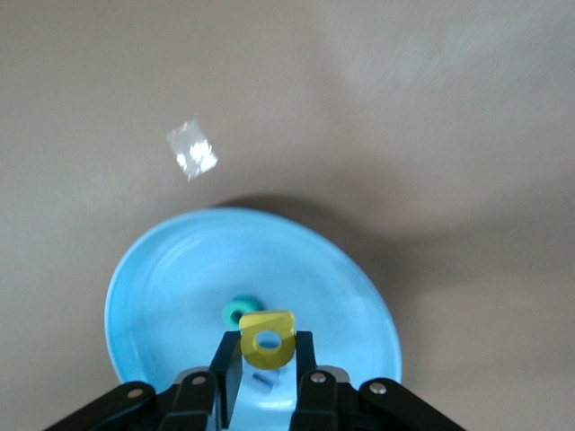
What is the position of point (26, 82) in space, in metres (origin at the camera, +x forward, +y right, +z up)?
(0.226, -0.172, 0.090)

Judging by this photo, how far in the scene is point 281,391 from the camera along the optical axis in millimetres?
242

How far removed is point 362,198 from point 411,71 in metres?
0.071

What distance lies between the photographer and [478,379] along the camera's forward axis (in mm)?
215

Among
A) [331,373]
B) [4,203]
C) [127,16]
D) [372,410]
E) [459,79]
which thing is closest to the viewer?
[372,410]

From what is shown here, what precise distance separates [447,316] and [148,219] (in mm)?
201

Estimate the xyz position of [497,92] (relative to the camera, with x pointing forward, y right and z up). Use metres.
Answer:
(0.172, 0.103, 0.064)

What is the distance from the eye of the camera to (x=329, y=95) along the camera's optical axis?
18.9 cm

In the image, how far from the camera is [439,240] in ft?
0.648

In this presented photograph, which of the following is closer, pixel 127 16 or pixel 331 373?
pixel 331 373

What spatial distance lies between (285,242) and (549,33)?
0.544ft

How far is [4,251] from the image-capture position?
0.883 feet

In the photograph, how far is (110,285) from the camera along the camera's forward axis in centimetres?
22.4

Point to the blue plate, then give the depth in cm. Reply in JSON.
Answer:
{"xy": [171, 269], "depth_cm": 22.8}

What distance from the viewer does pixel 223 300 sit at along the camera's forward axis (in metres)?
0.232

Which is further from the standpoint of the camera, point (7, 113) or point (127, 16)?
point (7, 113)

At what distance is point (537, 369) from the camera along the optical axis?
206 millimetres

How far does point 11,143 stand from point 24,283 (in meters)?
0.110
